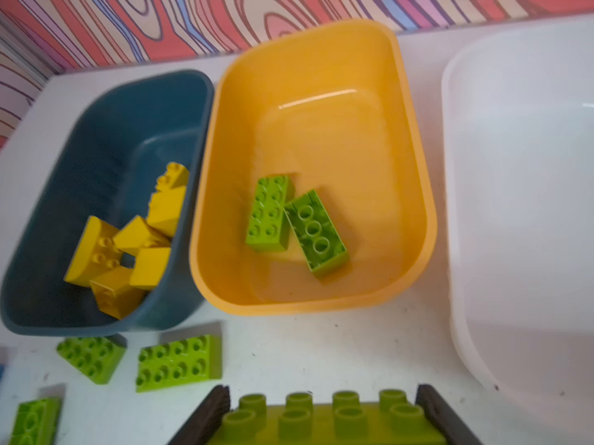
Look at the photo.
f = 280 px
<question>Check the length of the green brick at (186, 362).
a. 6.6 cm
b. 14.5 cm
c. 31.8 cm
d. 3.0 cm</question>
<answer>a.</answer>
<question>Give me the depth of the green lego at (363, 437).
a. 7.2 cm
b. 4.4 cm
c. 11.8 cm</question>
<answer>a.</answer>
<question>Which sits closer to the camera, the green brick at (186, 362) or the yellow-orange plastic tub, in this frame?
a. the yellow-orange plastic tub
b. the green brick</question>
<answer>b.</answer>
